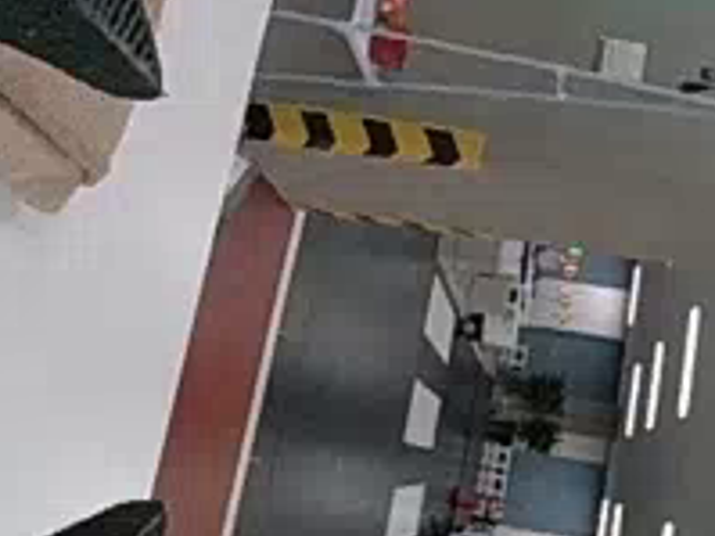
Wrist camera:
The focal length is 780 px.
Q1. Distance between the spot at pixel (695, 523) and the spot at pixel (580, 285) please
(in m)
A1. 7.07 meters

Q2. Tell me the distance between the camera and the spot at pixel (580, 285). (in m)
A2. 13.68 meters

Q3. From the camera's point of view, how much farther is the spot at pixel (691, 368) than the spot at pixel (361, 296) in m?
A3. 3.63 meters

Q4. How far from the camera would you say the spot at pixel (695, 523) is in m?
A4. 6.99 meters

